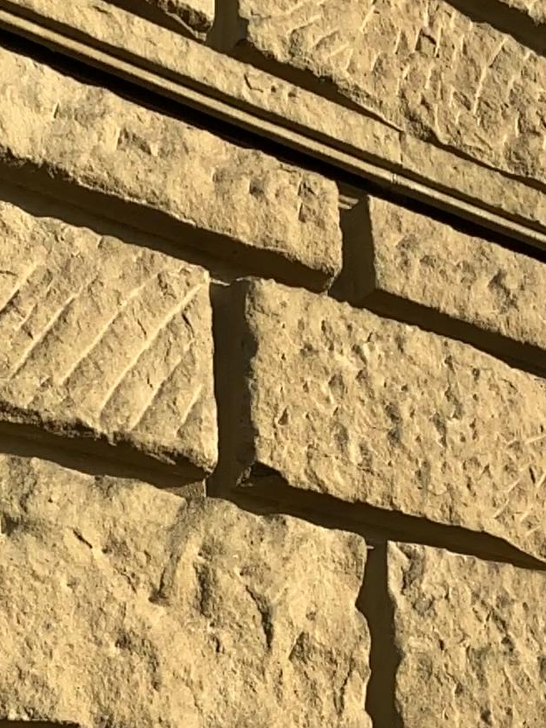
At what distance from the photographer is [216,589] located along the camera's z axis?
2330 millimetres

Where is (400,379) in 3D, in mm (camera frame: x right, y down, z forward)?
(256, 32, 2813)

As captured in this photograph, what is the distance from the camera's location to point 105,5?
2.83m

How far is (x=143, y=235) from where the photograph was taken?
2.66 m

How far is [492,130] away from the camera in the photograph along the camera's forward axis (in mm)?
3414

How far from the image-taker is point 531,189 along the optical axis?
3.42 m

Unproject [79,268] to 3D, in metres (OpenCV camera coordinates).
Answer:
(-0.34, -0.17, 2.52)

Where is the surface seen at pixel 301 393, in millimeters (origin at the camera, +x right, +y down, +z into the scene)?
(55, 55, 2642)

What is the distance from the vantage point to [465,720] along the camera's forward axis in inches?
96.9

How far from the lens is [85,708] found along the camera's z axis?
2100mm

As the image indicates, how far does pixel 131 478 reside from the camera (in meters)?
2.37

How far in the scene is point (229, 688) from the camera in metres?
2.26
